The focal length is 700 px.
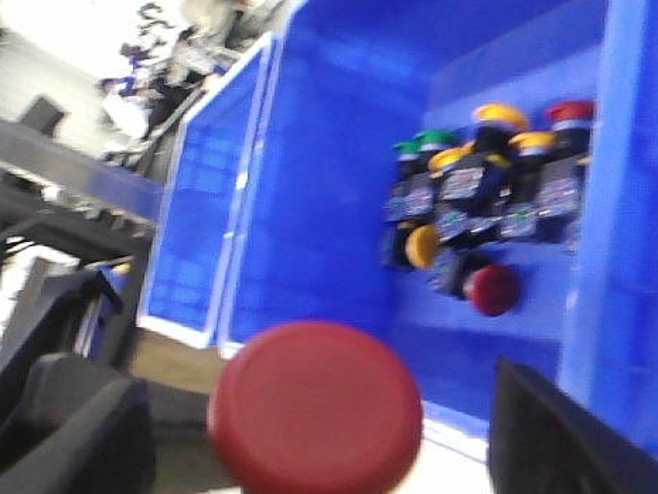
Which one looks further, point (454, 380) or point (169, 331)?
point (169, 331)

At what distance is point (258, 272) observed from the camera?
2.010 feet

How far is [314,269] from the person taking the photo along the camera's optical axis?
63.5 cm

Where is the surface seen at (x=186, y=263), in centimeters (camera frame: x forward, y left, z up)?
(105.7, 21.8, -2.6)

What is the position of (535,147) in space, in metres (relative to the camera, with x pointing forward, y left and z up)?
(0.491, -0.144, 0.069)

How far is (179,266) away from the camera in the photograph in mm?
1054

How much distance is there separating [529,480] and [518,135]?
0.440 m

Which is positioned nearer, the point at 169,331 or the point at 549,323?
the point at 549,323

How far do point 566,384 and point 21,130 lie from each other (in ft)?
3.171

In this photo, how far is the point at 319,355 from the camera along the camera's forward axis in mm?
127

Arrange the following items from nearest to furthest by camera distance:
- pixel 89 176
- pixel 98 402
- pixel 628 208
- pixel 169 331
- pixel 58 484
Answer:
1. pixel 58 484
2. pixel 98 402
3. pixel 628 208
4. pixel 169 331
5. pixel 89 176

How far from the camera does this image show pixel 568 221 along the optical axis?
474 millimetres

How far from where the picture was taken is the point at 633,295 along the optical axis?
23.4cm

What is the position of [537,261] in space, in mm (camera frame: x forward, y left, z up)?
(505, -148, -10)

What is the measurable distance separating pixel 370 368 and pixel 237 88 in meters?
0.767

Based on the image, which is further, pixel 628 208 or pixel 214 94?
pixel 214 94

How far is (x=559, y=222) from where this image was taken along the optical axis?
0.480 meters

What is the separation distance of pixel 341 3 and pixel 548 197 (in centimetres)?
25.3

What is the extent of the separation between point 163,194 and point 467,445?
2.896ft

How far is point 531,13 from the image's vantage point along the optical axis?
558 mm

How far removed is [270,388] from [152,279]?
0.954 meters

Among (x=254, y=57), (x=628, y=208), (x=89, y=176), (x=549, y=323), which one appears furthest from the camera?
(x=89, y=176)

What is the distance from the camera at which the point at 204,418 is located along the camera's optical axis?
0.176 metres
